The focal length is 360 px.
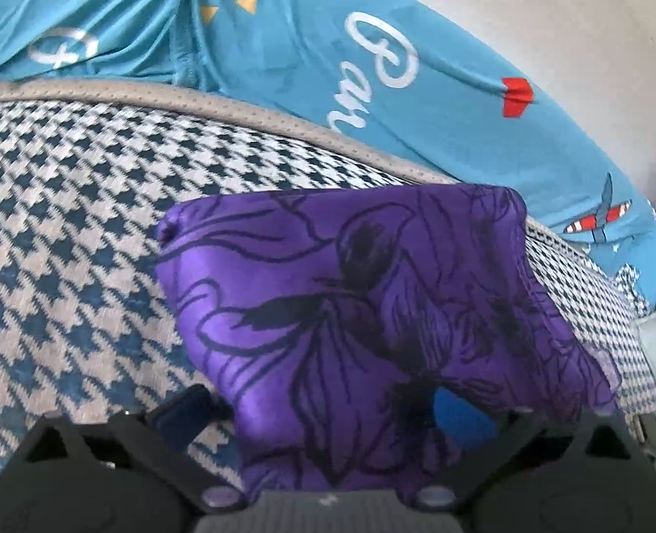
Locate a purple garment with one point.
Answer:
(345, 285)

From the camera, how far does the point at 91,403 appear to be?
0.117 metres

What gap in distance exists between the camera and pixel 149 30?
0.231 meters

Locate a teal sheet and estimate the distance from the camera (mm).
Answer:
[272,65], 282 mm

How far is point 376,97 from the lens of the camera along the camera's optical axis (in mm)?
321

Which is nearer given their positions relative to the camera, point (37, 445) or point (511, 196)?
point (37, 445)

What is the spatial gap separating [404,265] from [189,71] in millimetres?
247

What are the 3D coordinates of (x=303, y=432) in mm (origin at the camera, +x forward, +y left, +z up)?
(111, 8, -55)

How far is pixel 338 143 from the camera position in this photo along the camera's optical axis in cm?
32.1

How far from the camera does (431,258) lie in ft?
0.580

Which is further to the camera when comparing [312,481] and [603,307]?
[603,307]

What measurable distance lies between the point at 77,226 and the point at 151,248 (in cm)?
4.6

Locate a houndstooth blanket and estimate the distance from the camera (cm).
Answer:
(52, 236), 14.8 cm

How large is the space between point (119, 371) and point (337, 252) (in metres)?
0.107

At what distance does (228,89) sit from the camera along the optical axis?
0.282m

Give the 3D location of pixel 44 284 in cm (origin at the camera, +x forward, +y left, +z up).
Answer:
(13.3, 13.4, -0.5)

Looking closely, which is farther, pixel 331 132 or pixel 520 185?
pixel 520 185

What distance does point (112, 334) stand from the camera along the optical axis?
13.9cm

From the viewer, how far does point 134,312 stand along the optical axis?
0.150 meters

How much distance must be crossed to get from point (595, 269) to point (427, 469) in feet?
2.037
